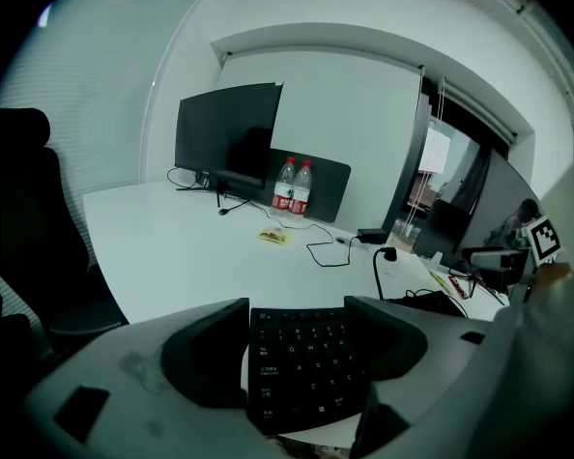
The distance from the camera to the spot at pixel (257, 211) comes out to fifty-six centimetres.
The scene depth at the spot at pixel (433, 212) is thirty-nine centimetres.
By my estimate, the spot at pixel (372, 222) is sixty-eight centimetres from the camera.
The spot at pixel (186, 201) is more remote from the camera than the spot at pixel (312, 271) by twenty-one centimetres.
